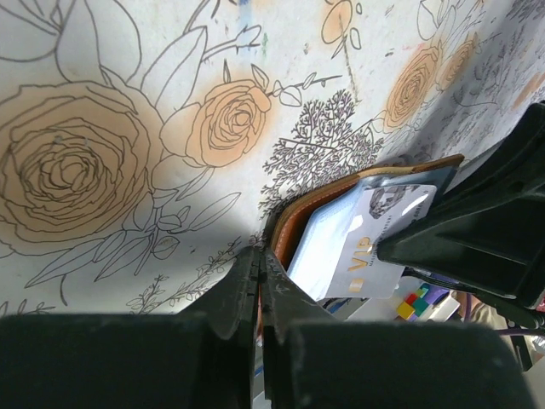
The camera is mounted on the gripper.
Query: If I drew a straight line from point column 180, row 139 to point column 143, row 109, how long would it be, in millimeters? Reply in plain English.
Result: Just about 14 millimeters.
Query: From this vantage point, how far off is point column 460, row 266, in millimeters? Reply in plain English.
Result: Approximately 220 millimeters.
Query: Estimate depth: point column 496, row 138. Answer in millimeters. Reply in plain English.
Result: It's roughly 389 millimeters from the lens.
